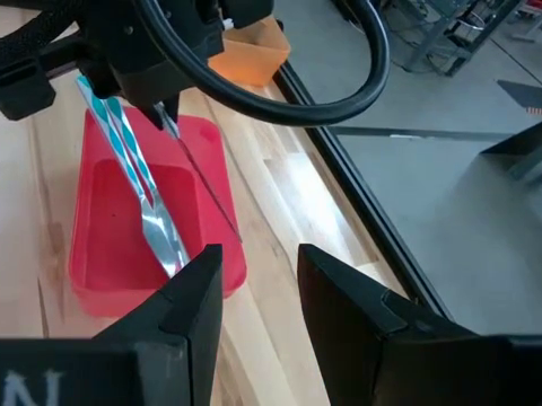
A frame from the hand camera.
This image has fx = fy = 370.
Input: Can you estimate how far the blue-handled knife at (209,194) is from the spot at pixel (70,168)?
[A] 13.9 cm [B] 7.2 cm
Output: [A] 13.9 cm
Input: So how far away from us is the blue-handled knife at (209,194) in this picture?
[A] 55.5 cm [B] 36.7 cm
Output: [B] 36.7 cm
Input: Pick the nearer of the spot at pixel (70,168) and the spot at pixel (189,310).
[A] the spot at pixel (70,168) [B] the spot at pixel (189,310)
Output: [B] the spot at pixel (189,310)
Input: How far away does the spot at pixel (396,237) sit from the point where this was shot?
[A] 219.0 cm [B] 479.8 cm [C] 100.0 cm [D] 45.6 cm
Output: [D] 45.6 cm
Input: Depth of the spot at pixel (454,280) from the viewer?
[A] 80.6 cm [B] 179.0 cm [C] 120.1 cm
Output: [B] 179.0 cm
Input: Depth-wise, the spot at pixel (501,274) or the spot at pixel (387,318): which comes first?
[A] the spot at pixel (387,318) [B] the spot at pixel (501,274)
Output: [A] the spot at pixel (387,318)
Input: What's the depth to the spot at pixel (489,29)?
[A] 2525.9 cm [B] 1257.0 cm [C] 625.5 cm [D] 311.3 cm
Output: [D] 311.3 cm
